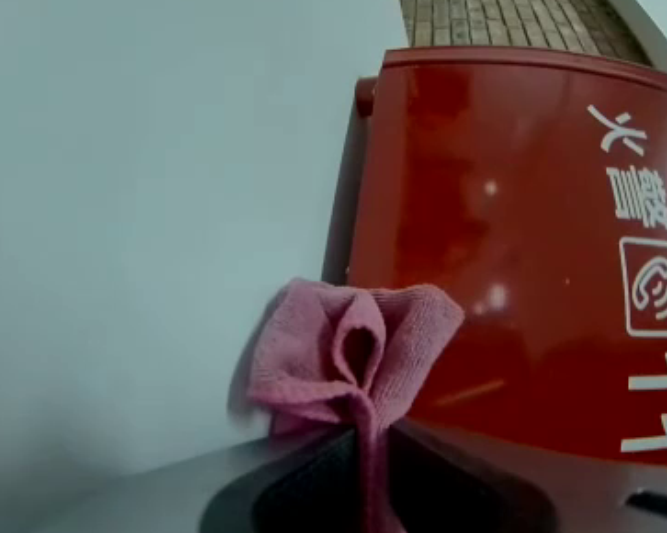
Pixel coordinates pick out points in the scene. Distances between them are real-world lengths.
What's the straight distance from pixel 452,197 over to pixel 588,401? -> About 11.2 centimeters apart.
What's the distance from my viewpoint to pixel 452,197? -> 12.7 centimeters, roughly.
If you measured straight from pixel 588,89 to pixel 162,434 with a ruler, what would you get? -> roughly 26.0 centimeters
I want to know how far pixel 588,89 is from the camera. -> The camera is 11.4 centimeters from pixel 588,89.
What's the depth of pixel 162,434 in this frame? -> I'd say 6.6 centimeters.
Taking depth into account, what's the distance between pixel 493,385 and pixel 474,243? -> About 6.3 centimeters, straight-line.
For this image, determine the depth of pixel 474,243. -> I'd estimate 11.7 centimeters.
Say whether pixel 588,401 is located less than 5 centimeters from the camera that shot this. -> No
